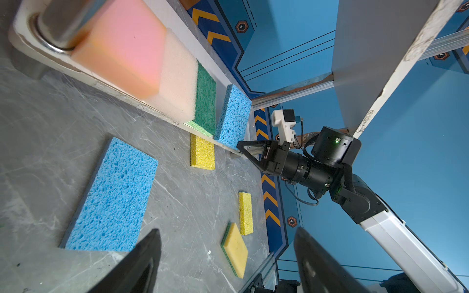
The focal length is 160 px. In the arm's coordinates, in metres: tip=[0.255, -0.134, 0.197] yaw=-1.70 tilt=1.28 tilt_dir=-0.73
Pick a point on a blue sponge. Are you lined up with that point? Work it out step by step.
Blue sponge: at (105, 226)
Going straight down, the gripper lands at: (76, 235)
Gap right in the picture: about 0.025 m
Gap up in the picture: about 0.008 m
Picture right, in the arm's axes = (cos(yaw), sin(yaw)) = (cos(-1.70), sin(-1.70)) = (-0.129, -0.992)
Picture up, in the arm's axes = (-sin(yaw), cos(yaw)) = (0.992, -0.129)
Move = gap right * picture right + gap up * picture up = 0.025 * (-0.129, -0.992) + 0.008 * (0.992, -0.129) = (0.005, -0.026) m
Goal = tip + move = (0.255, -0.134) + (0.005, -0.026) = (0.260, -0.160) m
Distance to move = sqrt(0.005^2 + (-0.026)^2) = 0.026 m
Lined up (within 0.02 m)? 0.026 >= 0.02, so no
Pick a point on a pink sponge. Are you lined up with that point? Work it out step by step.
Pink sponge: at (121, 49)
Going straight down, the gripper lands at: (76, 235)
Gap right in the picture: about -0.049 m (as if seen from straight overhead; perspective puts the point's pixel right of the landing spot)
Gap up in the picture: about 0.149 m
Picture right, in the arm's axes = (cos(yaw), sin(yaw)) = (cos(-1.70), sin(-1.70)) = (-0.129, -0.992)
Picture up, in the arm's axes = (-sin(yaw), cos(yaw)) = (0.992, -0.129)
Move = gap right * picture right + gap up * picture up = -0.049 * (-0.129, -0.992) + 0.149 * (0.992, -0.129) = (0.154, 0.029) m
Goal = tip + move = (0.255, -0.134) + (0.154, 0.029) = (0.409, -0.105) m
Distance to move = sqrt(0.154^2 + 0.029^2) = 0.157 m
Lined up (within 0.02 m)? 0.157 >= 0.02, so no
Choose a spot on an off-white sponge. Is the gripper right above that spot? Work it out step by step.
Off-white sponge: at (175, 99)
Going straight down, the gripper lands at: (76, 235)
Gap right in the picture: about 0.026 m
Gap up in the picture: about 0.151 m
Picture right, in the arm's axes = (cos(yaw), sin(yaw)) = (cos(-1.70), sin(-1.70)) = (-0.129, -0.992)
Picture up, in the arm's axes = (-sin(yaw), cos(yaw)) = (0.992, -0.129)
Move = gap right * picture right + gap up * picture up = 0.026 * (-0.129, -0.992) + 0.151 * (0.992, -0.129) = (0.146, -0.045) m
Goal = tip + move = (0.255, -0.134) + (0.146, -0.045) = (0.401, -0.179) m
Distance to move = sqrt(0.146^2 + (-0.045)^2) = 0.153 m
Lined up (within 0.02 m)? 0.153 >= 0.02, so no
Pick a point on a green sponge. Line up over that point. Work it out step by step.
Green sponge: at (202, 123)
Going straight down, the gripper lands at: (76, 235)
Gap right in the picture: about 0.097 m
Gap up in the picture: about 0.157 m
Picture right, in the arm's axes = (cos(yaw), sin(yaw)) = (cos(-1.70), sin(-1.70)) = (-0.129, -0.992)
Picture up, in the arm's axes = (-sin(yaw), cos(yaw)) = (0.992, -0.129)
Move = gap right * picture right + gap up * picture up = 0.097 * (-0.129, -0.992) + 0.157 * (0.992, -0.129) = (0.143, -0.116) m
Goal = tip + move = (0.255, -0.134) + (0.143, -0.116) = (0.398, -0.250) m
Distance to move = sqrt(0.143^2 + (-0.116)^2) = 0.184 m
Lined up to begin with (within 0.02 m)? 0.184 >= 0.02, so no
